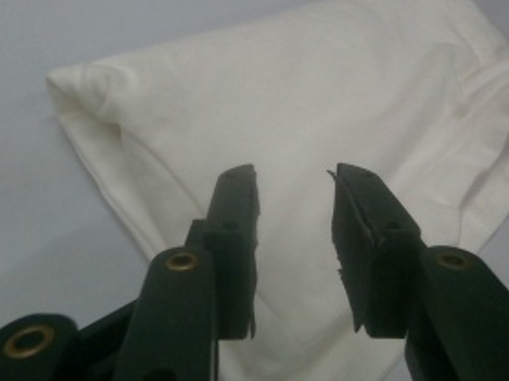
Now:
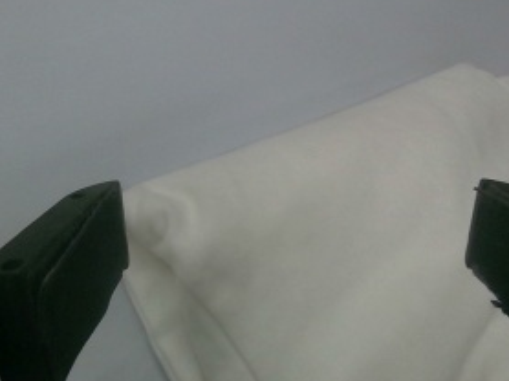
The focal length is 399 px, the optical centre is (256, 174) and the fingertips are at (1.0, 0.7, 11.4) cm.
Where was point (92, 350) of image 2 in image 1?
[47, 199]
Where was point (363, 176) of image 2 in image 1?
[293, 53]
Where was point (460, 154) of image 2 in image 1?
[382, 39]
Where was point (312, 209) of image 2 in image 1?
[245, 76]
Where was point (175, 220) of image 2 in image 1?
[117, 80]
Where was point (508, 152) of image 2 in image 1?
[425, 39]
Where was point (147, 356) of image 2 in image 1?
[99, 204]
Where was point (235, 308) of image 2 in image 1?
[174, 148]
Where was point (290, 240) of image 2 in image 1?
[225, 100]
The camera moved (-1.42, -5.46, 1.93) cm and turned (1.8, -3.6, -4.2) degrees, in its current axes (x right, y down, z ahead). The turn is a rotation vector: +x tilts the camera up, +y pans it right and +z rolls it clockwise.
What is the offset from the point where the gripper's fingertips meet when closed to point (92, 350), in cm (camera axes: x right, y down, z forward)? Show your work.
Same point in image 1: (47, 199)
Lens distortion: small
Without the rotation = (47, 199) rotated by (-1.8, 3.6, 4.2) degrees = (76, 197)
Parallax in y = 197 - 350 = -153 px
Pixels from centre = 197 - 174 = 23 px
Depth = (focal length × move down - pixels from centre × move ahead) / parallax = (399 × (-5.46) - 23 × 1.93) / (-153) = (-2178.54 - 44.39) / (-153) = -2222.93 / (-153) = 14.5 cm
Right of the camera = (x - centre x) × depth / focal length = (92 - 256) × 14.5 / 399 = -6.0 cm
Down from the camera = (y - centre y) × depth / focal length = (350 - 174) × 14.5 / 399 = 6.4 cm
From the fingertips = (right, down, depth) - fingertips = (-6.0, 6.4, 14.5) - (1.0, 0.7, 11.4) = (-7.0, 5.7, 3.1) cm
Between the fingers? no
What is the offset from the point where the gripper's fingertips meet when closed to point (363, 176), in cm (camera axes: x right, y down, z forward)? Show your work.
Same point in image 1: (293, 53)
Lens distortion: small
Without the rotation = (293, 53) rotated by (-1.8, 3.6, 4.2) degrees = (326, 70)
Parallax in y = 70 - 176 = -106 px
Pixels from centre = 70 - 174 = -104 px
Depth = (focal length × move down - pixels from centre × move ahead) / parallax = (399 × (-5.46) - (-104) × 1.93) / (-106) = (-2178.54 - (-200.72)) / (-106) = -1977.82 / (-106) = 18.7 cm
Right of the camera = (x - centre x) × depth / focal length = (363 - 256) × 18.7 / 399 = 5.0 cm
Down from the camera = (y - centre y) × depth / focal length = (176 - 174) × 18.7 / 399 = 0.1 cm
From the fingertips = (right, down, depth) - fingertips = (5.0, 0.1, 18.7) - (1.0, 0.7, 11.4) = (4.0, -0.6, 7.3) cm
Between the fingers? no
